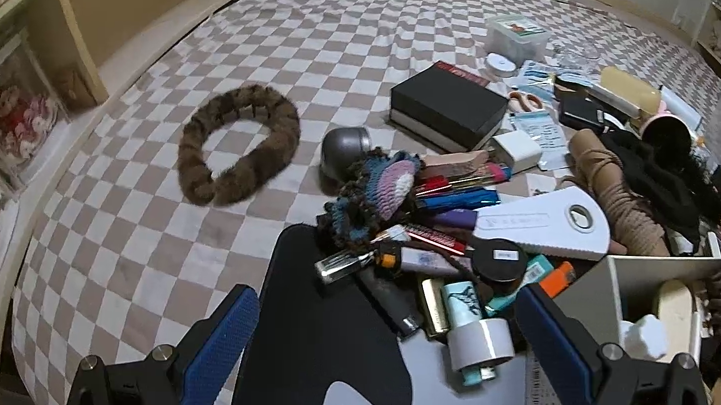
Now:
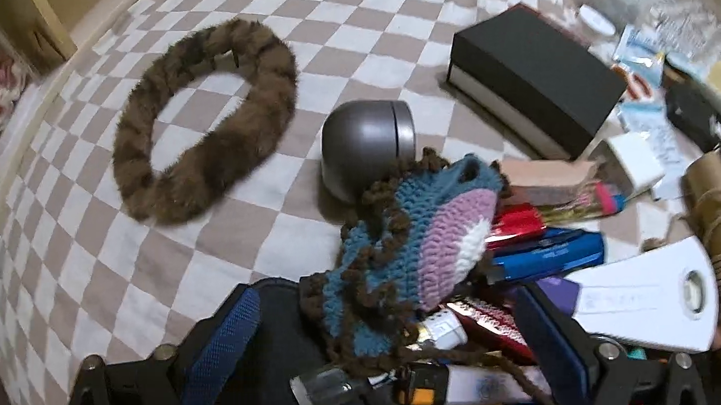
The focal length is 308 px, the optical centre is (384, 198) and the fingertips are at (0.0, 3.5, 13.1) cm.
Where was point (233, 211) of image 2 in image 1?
[269, 194]
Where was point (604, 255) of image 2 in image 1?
[498, 200]
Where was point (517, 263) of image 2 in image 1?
[434, 201]
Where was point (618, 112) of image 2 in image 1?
[511, 121]
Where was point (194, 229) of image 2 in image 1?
[244, 204]
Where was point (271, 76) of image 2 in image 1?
[286, 119]
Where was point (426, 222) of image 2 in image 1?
[379, 174]
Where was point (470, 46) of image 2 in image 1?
[400, 95]
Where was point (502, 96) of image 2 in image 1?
[423, 123]
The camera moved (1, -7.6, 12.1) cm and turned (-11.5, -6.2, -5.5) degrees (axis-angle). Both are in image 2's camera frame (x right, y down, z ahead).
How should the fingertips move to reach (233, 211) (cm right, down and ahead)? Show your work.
Match in image 1: (269, 194)
Lens distortion: small
Corrected for the turn = (269, 194) rotated by (11.5, 6.2, 5.5) degrees = (307, 123)
Parallax in y = 123 - 211 = -88 px
Pixels from centre = 123 - 198 = -75 px
Depth = (focal length * move down - pixels from centre * move ahead) / parallax = (308 * (-7.6) - (-75) * 12.1) / (-88) = (-2340.8 - (-907.5)) / (-88) = -1433.3 / (-88) = 16.3 cm
Right of the camera ≈ -8.8 cm
Down from the camera ≈ 0.7 cm
From the fingertips = (right, down, depth) - fingertips = (-8.8, 0.7, 16.3) - (0.0, 3.5, 13.1) = (-8.8, -2.8, 3.2) cm
Between the fingers? no
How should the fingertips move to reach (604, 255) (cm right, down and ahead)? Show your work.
Match in image 1: (498, 200)
Lens distortion: too large to triangulate
Depth ≈ 14.4 cm
Right of the camera ≈ 12.8 cm
Down from the camera ≈ 3.3 cm
From the fingertips = (right, down, depth) - fingertips = (12.8, 3.3, 14.4) - (0.0, 3.5, 13.1) = (12.8, -0.2, 1.3) cm
Between the fingers? no
